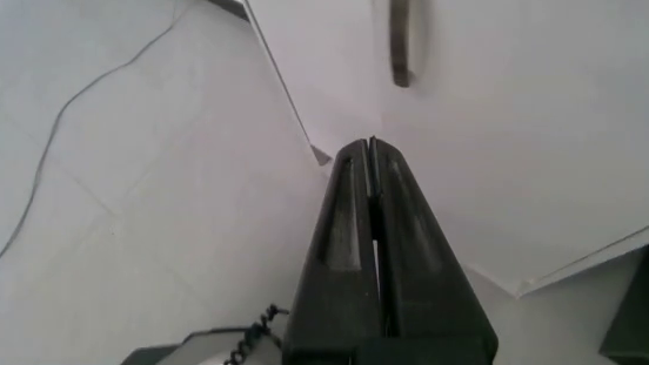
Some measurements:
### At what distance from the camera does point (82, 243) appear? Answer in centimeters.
110.6

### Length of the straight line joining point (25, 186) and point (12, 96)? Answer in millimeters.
413

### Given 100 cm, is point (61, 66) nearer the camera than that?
No.

